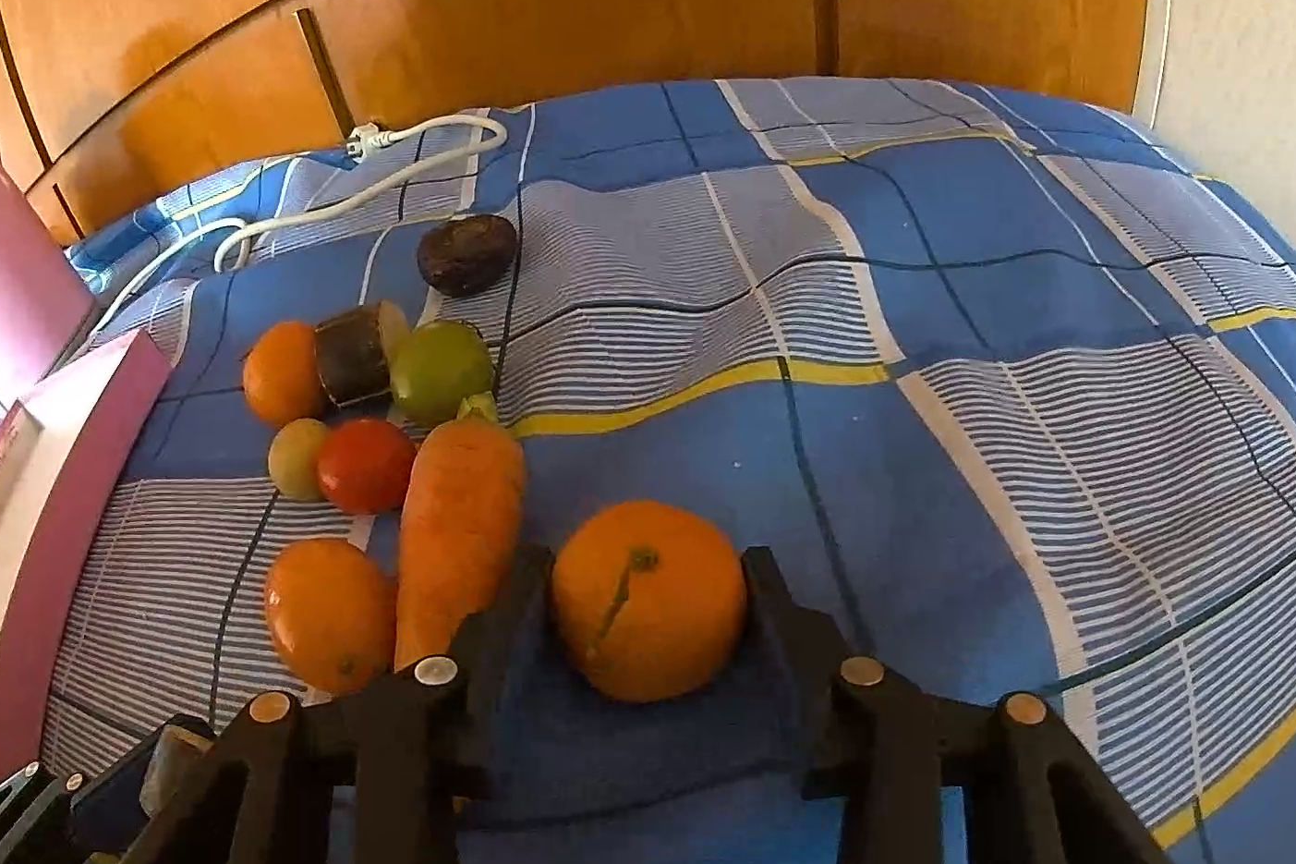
how wide would u say the mandarin near 648,598 is
Measure in m. -> approx. 0.036 m
In the actual world, the mandarin near 648,598 is how far from the carrot near 461,533 (m)? -> approx. 0.046 m
Depth estimate for the carrot near 461,533, please. Measure in m. -> approx. 0.116 m
Pick the farther one: the mandarin near 648,598 or the checked bedspread near 1028,368. -> the checked bedspread
